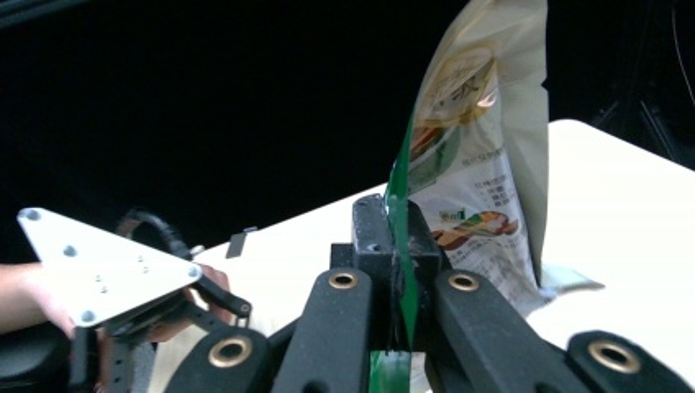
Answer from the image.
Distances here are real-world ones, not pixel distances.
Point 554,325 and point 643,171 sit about 24.2cm from each other.
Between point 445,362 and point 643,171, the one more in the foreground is point 445,362.
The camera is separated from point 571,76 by 118.1cm.
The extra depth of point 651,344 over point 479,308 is 19.7cm.
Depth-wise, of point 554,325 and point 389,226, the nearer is point 389,226.
